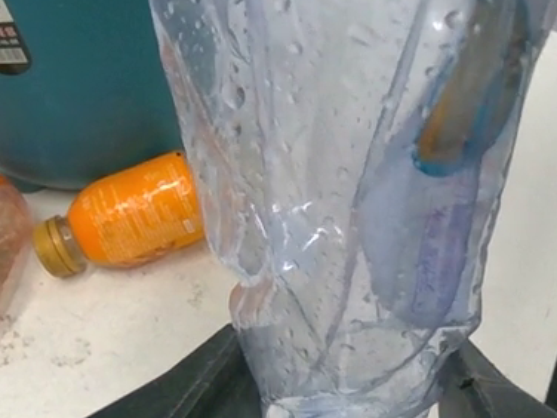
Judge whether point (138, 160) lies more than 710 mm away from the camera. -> No
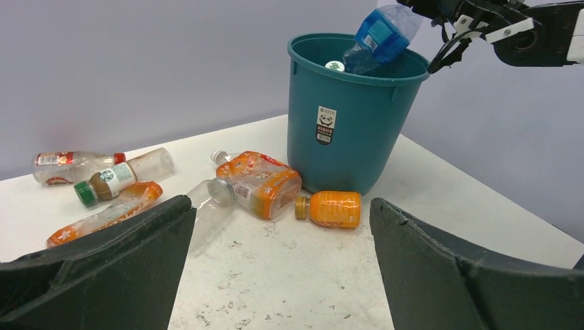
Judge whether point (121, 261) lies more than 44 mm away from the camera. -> Yes
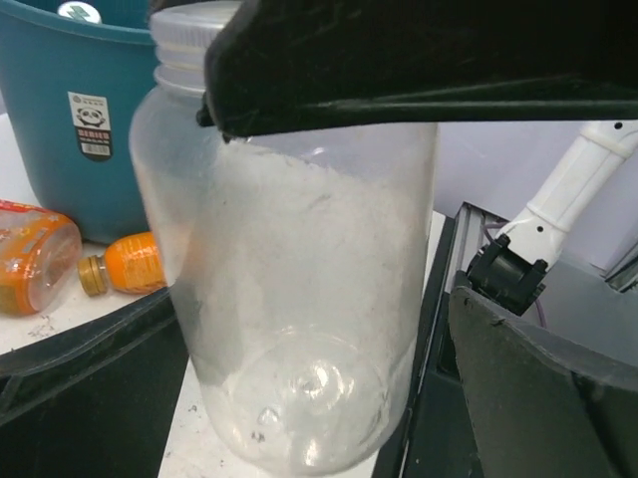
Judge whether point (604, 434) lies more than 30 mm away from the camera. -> Yes
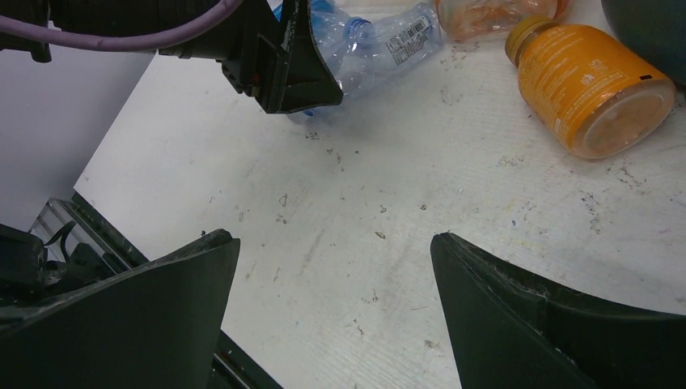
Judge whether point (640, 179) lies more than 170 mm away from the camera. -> Yes
